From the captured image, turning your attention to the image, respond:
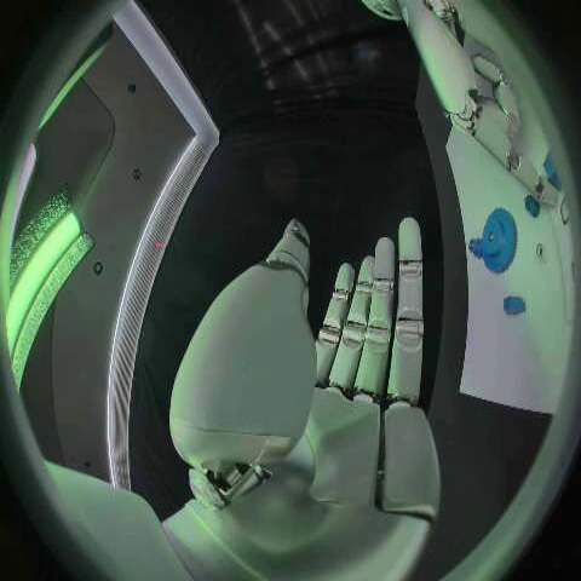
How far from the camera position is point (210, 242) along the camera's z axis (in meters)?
0.873

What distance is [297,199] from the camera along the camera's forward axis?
75.2 centimetres

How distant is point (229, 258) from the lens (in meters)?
0.780

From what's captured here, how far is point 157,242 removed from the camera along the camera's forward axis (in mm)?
1018

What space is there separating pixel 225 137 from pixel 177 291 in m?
1.458

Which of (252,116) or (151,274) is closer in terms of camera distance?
(151,274)

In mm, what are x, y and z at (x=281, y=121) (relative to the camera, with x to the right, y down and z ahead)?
(-96, -1119, 1088)

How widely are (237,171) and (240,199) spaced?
0.948 ft

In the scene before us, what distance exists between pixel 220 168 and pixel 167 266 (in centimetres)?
76.2

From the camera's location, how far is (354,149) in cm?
72.5

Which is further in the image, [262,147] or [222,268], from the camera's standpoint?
[262,147]

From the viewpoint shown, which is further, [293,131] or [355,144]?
[293,131]

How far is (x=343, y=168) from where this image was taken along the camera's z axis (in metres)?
0.712

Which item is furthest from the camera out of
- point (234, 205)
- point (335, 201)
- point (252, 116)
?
point (252, 116)

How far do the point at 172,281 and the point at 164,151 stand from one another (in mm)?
1085

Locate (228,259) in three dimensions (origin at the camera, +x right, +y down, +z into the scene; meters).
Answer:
(-0.324, -0.123, 0.782)

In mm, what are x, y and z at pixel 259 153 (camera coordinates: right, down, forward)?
(-241, -795, 1020)

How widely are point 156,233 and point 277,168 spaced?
1.027 metres

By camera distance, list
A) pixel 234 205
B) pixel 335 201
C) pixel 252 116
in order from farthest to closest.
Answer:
pixel 252 116, pixel 234 205, pixel 335 201

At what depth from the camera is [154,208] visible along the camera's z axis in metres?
0.999

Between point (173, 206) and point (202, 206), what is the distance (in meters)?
0.376

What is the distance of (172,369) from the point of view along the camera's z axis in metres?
0.688

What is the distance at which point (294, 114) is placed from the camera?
106.0 centimetres
